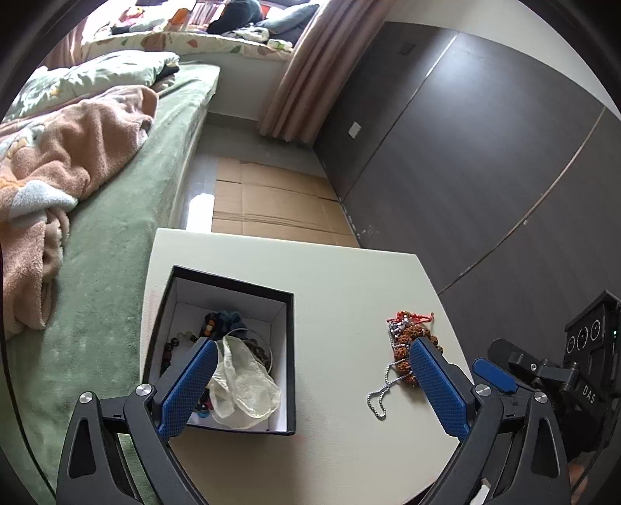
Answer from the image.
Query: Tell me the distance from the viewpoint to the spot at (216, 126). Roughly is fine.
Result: 1324mm.
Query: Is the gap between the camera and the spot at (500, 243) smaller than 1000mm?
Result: Yes.
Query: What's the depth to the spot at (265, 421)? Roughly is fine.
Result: 173mm.
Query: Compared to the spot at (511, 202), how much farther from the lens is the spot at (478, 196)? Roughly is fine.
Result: 104mm.
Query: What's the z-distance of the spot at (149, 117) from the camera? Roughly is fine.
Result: 325mm.
